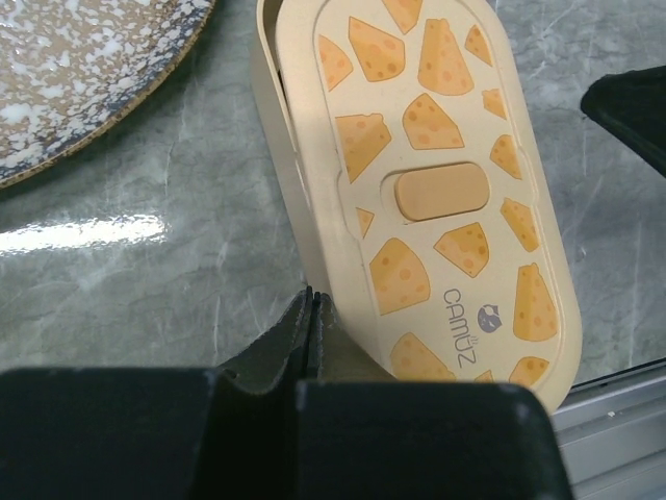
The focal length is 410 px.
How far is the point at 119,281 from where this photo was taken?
0.539 ft

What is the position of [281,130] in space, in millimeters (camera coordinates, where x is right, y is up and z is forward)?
(-19, 46, 153)

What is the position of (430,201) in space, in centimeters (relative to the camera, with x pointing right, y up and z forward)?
(3.6, 1.8, 14.8)

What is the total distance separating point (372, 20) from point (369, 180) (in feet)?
0.204

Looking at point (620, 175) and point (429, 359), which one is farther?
point (620, 175)

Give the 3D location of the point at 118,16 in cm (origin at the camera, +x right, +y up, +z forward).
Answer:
(-8.9, 9.9, 16.8)

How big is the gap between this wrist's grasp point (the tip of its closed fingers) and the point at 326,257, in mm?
23

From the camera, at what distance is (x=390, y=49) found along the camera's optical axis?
0.498ft

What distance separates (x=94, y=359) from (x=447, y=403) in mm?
165

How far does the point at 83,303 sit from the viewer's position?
0.523ft

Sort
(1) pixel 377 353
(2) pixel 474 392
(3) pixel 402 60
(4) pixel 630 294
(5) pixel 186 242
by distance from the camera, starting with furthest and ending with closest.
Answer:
(4) pixel 630 294
(5) pixel 186 242
(3) pixel 402 60
(1) pixel 377 353
(2) pixel 474 392

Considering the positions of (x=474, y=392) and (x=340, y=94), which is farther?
(x=340, y=94)

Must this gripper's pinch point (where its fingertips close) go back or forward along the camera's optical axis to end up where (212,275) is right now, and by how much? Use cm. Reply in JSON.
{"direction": "forward", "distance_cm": 2.7}

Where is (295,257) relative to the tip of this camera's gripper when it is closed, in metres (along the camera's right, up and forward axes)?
(-0.011, 0.015, 0.038)

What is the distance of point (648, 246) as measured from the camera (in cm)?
26.0

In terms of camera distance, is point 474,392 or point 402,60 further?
point 402,60

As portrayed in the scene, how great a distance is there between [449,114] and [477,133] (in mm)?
14

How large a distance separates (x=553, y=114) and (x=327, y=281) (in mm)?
202

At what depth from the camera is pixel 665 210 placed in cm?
26.9

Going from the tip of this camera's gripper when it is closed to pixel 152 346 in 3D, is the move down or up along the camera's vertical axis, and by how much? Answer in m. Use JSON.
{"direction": "down", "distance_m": 0.020}

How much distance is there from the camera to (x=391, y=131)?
148 mm

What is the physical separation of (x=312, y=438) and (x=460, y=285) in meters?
0.124

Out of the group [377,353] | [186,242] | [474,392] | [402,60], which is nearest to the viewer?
[474,392]

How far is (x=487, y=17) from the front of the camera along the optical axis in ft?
0.552

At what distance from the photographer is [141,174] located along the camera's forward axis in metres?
0.172

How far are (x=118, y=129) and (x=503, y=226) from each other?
0.163m

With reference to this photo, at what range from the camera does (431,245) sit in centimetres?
14.5
